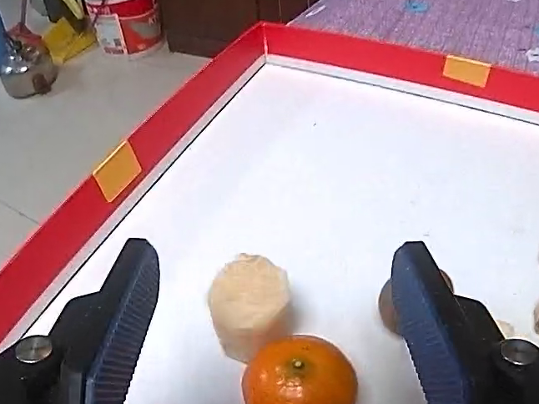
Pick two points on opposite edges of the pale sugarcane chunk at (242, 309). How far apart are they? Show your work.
Actual span ≈ 2.9 cm
Edges: (214, 330), (287, 276)
Apparent span = sqrt((287 - 214)^2 + (330 - 276)^2) = 91 px
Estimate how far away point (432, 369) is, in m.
0.085
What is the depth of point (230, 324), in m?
0.149
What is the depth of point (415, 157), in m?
0.244
